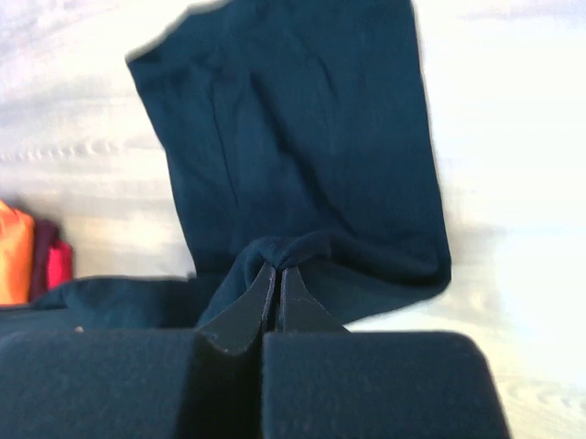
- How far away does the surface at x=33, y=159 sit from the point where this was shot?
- Its depth is about 19.9 in.
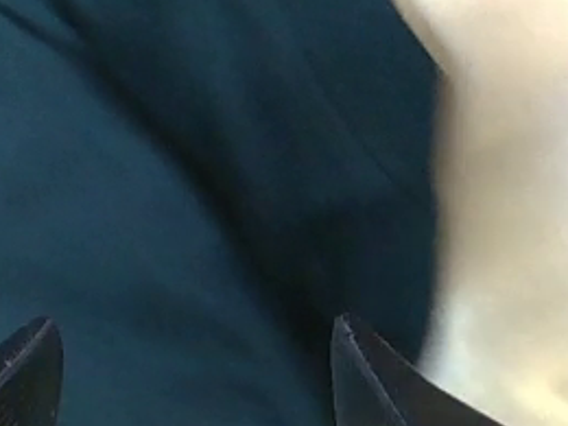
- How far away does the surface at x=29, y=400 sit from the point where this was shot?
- Its depth is about 4.9 in.
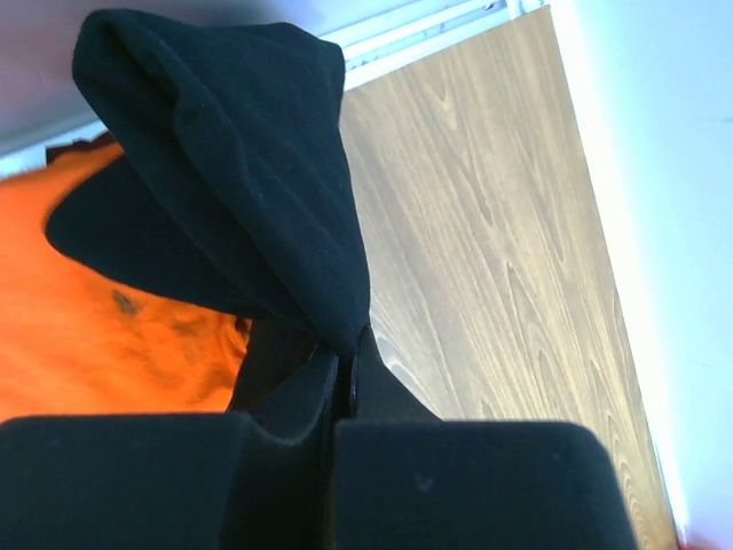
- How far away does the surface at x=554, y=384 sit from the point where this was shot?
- Its depth is about 21.8 in.
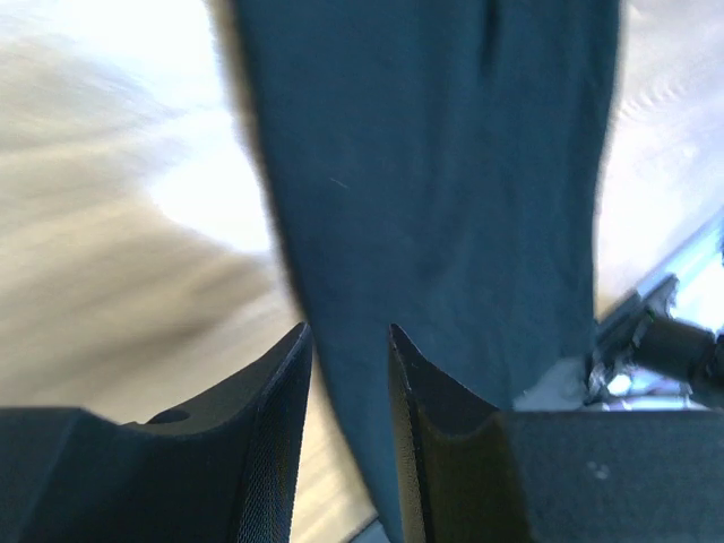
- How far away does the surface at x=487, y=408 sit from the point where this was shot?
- Its depth is about 3.2 in.
